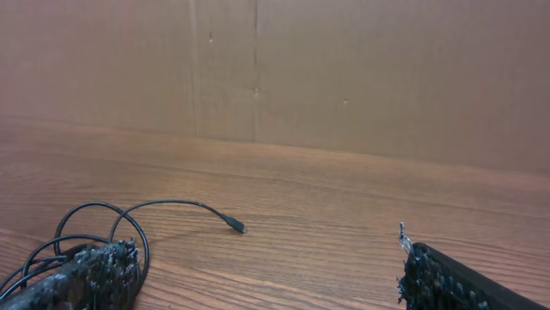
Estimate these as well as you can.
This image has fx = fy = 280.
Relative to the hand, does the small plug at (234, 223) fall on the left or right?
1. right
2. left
2.
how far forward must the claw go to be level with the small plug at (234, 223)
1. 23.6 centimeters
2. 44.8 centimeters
1.
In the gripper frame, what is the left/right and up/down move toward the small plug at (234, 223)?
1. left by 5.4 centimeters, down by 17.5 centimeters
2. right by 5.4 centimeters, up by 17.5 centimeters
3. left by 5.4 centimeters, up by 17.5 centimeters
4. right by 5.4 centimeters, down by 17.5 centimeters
1.
